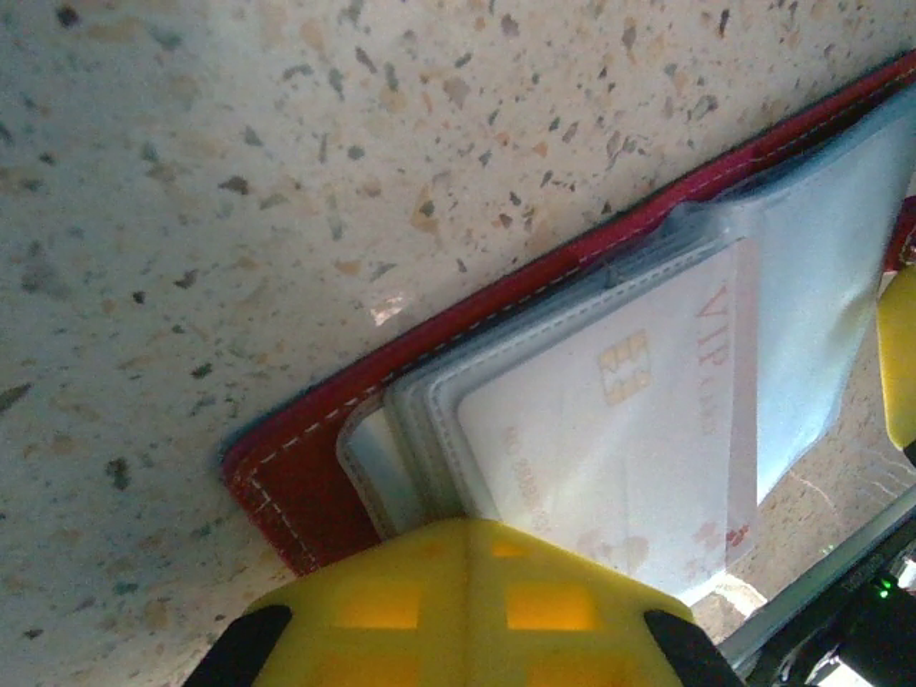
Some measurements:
- gripper tip distance to the red cover at <284, 475>: 1.4 inches
